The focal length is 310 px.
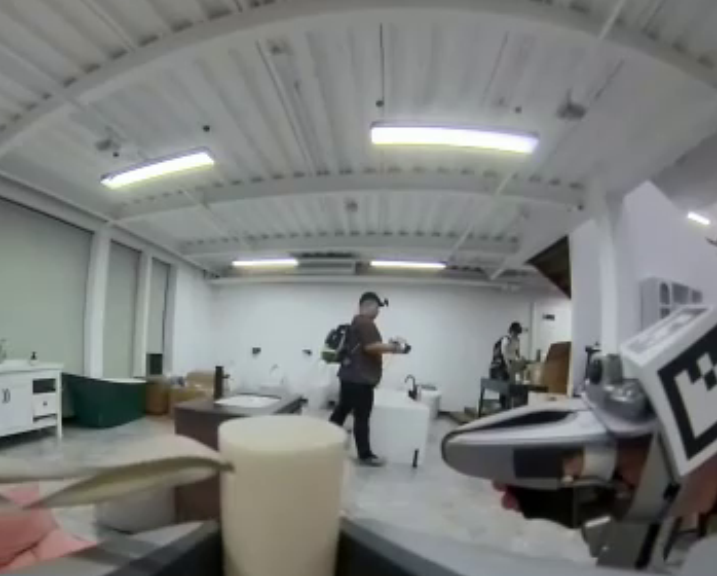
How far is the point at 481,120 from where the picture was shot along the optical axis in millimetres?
2467

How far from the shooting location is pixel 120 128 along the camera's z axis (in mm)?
2099

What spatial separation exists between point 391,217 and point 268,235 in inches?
75.65

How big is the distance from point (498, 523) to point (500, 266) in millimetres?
4358

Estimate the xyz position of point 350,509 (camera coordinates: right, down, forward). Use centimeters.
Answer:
(2.0, 143.1, 172.5)

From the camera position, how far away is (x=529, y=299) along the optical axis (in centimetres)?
596.2

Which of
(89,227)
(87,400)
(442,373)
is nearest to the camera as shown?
(87,400)

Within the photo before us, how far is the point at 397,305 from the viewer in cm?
577.0

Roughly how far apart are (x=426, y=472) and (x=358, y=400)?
0.97 meters

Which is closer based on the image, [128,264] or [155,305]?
[128,264]

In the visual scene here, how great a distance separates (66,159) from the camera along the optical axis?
7.272ft

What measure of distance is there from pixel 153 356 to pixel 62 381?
1827 millimetres

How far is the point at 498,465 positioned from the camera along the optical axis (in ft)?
0.57

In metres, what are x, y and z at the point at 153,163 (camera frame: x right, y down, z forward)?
(-1.604, -1.137, 2.222)

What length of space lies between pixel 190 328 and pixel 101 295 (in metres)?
1.92

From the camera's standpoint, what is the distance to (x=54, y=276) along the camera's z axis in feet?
8.28

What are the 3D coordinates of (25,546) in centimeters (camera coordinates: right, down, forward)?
(-82.7, 62.7, 30.2)

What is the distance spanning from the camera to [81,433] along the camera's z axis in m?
2.13

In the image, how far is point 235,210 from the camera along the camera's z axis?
3988 mm

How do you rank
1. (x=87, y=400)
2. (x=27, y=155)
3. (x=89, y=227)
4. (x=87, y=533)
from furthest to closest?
(x=89, y=227), (x=87, y=400), (x=27, y=155), (x=87, y=533)

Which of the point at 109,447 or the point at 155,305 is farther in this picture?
the point at 155,305

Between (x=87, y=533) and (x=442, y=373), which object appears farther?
(x=442, y=373)

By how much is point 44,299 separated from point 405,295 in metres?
5.47
